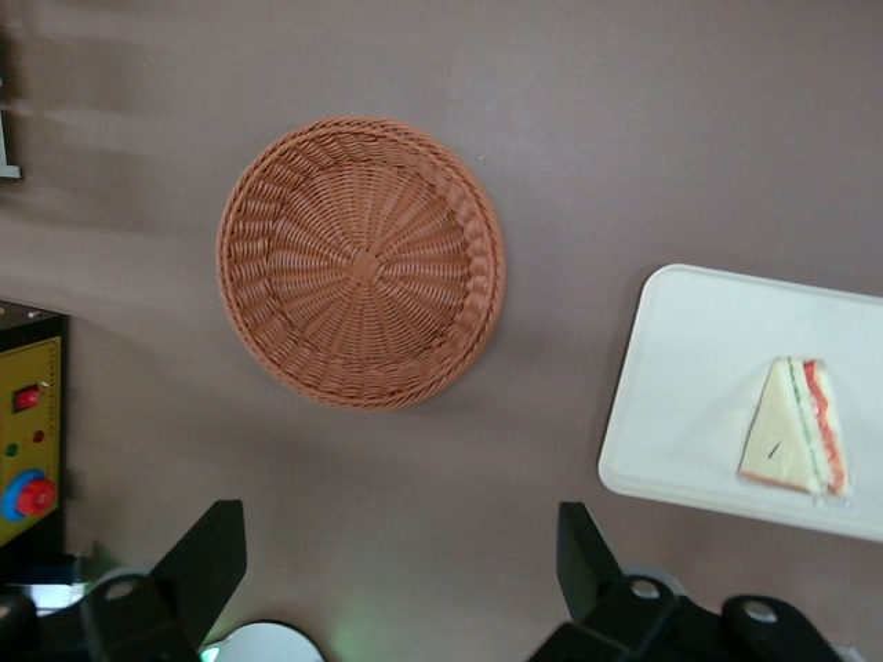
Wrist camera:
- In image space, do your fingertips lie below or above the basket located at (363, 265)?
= below
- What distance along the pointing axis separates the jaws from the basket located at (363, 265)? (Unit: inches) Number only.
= 16.7
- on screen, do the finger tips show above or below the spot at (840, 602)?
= above
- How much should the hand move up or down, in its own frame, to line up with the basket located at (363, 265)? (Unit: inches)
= up: 2.4
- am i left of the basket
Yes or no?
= no
